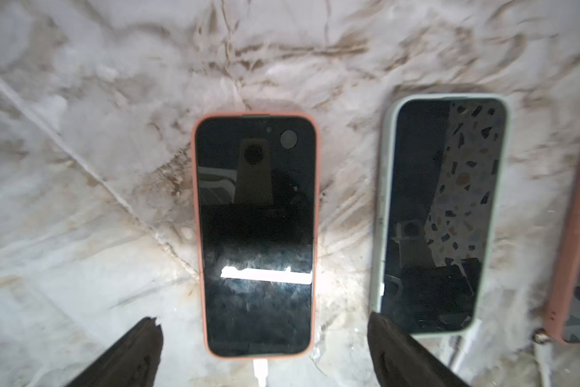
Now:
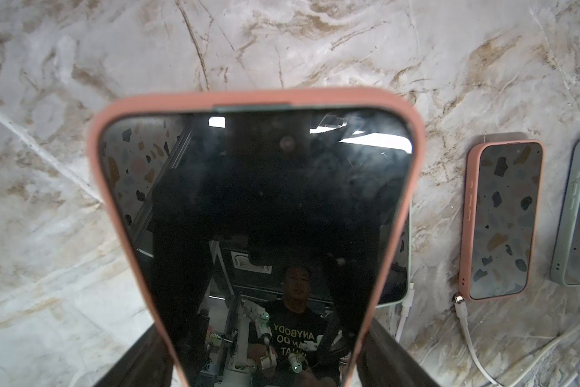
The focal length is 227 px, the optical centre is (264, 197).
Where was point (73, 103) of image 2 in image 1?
[41, 19]
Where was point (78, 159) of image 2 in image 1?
[46, 97]
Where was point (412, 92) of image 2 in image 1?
[519, 37]
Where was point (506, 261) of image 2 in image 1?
out of view
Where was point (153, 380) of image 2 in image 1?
on the gripper
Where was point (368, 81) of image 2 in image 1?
[455, 15]
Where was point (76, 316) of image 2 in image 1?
[41, 301]
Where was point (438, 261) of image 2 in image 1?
[520, 284]
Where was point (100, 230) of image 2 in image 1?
[72, 195]
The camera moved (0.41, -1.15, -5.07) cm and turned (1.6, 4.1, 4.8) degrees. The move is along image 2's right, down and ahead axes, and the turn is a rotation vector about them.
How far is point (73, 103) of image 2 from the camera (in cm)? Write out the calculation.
Same point in image 1: (41, 19)
Lens distortion: small, but non-square pixels can throw off triangulation
Depth by eye ~ 16.7 cm
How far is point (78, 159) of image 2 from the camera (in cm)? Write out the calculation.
Same point in image 1: (46, 97)
Lens distortion: small
With the camera's turn undone = (46, 97) rotated by (-1.6, -4.1, -4.8) degrees = (7, 117)
Disparity in x = 7 - 78 = -71 px
Pixels from centre = 7 - 264 = -257 px
Depth = (focal length * move right - pixels from centre * move ahead) / disparity = (227 * 0.41 - (-257) * (-5.07)) / (-71) = (93.07 - 1302.99) / (-71) = -1209.92 / (-71) = 17.0 cm
